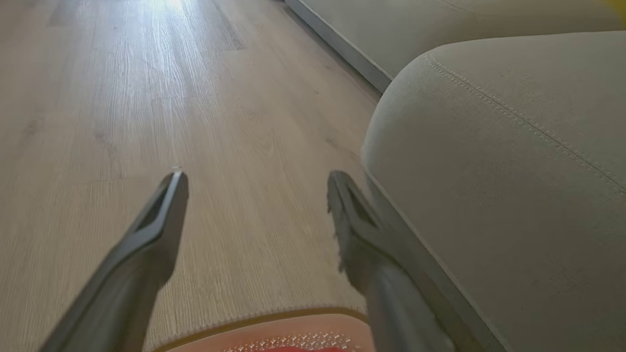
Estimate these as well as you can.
depth check: the spot seen at 255,331 vs pixel 149,87, which is farther pixel 149,87
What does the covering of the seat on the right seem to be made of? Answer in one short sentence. It seems to be made of soft fabric or a suede-like material.
What's the camera's distance to pixel 509,172? Somewhere near 16.4 inches.
Estimate the distance that separates the grey-green seat seen at 562,179 and the spot seen at 255,331. They're about 13.7 inches apart.
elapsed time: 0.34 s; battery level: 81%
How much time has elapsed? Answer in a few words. 0.34 s
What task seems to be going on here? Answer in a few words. Unclear; the open gripper holds nothing
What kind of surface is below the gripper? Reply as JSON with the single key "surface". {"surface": "wood-look floor"}
What distance separates the grey-green seat seen at 562,179 from the camera? Estimated at 14.8 inches.
